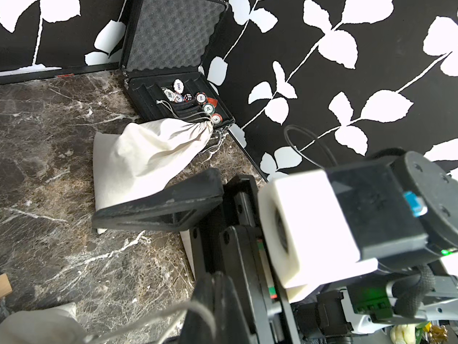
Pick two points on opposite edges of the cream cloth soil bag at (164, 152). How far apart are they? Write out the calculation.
Physical span: about 24.4 cm
Edge pixels: (93, 172), (209, 140)
Span in the image = sqrt((209 - 93)^2 + (172 - 140)^2) = 120 px
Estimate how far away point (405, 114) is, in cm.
60.0
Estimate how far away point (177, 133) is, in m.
0.521
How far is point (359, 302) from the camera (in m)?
0.216
